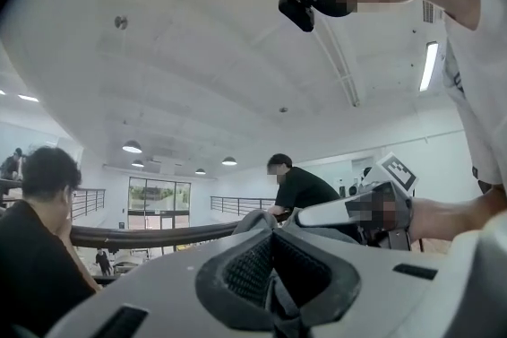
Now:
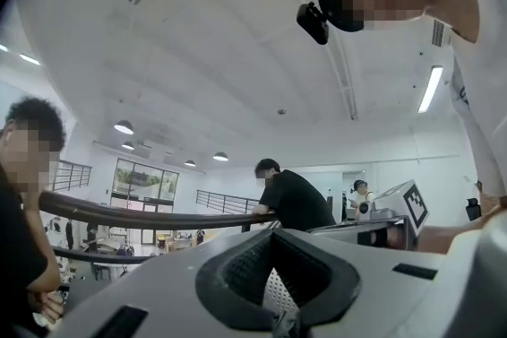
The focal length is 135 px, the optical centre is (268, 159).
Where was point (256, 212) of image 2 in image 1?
[272, 213]
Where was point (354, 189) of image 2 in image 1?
[364, 177]
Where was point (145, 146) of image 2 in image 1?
[155, 162]
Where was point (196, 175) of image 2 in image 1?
[208, 182]
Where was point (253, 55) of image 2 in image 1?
[247, 58]
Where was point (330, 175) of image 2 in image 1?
[340, 164]
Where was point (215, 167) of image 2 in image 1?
[225, 172]
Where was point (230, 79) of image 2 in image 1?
[228, 85]
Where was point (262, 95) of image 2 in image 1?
[261, 96]
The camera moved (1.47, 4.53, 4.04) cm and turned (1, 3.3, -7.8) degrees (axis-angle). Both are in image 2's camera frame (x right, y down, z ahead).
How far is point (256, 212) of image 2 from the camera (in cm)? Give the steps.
Same point in image 1: (272, 213)
Lens distortion: small
Without the rotation = (272, 213) rotated by (-1, -3.3, 7.8) degrees = (257, 215)
Shift in y = 215 − 212 = 3 px, too small to triangulate
Depth by eye ≈ 104.4 cm
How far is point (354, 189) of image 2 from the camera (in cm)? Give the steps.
Same point in image 1: (364, 177)
Lens distortion: too large to triangulate
Depth by eye ≈ 195.5 cm
